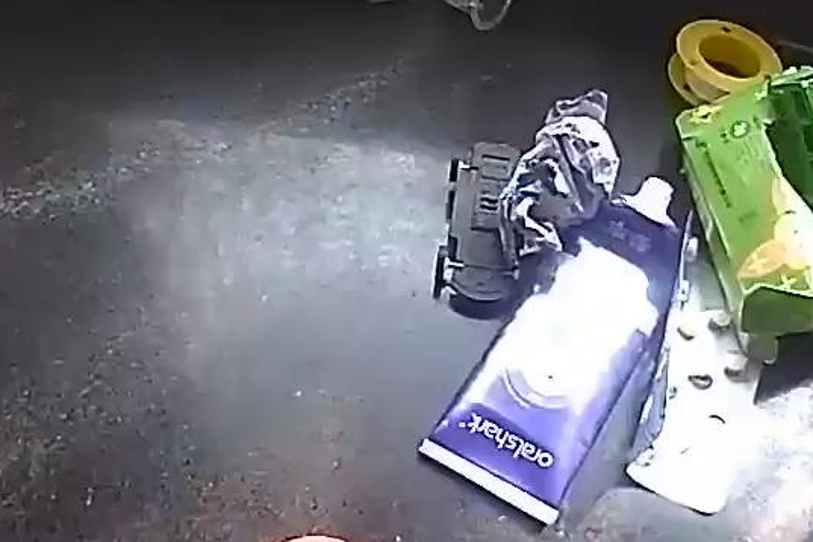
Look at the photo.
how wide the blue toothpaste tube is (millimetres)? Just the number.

50

